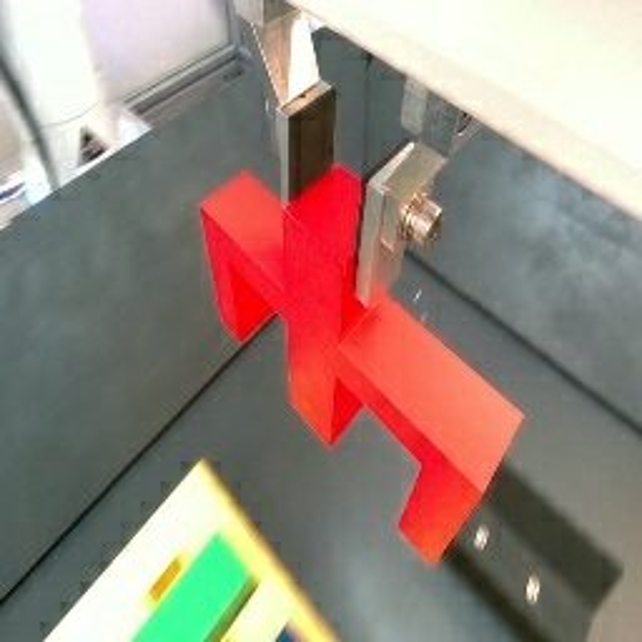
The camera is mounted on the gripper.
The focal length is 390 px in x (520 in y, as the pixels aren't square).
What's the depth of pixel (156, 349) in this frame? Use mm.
approximately 420 mm
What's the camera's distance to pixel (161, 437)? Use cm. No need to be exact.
approximately 43 cm
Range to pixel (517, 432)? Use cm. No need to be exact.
approximately 43 cm
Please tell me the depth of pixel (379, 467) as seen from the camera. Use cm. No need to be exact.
approximately 41 cm
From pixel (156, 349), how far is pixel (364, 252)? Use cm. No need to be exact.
approximately 35 cm
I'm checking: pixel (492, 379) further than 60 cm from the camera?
no
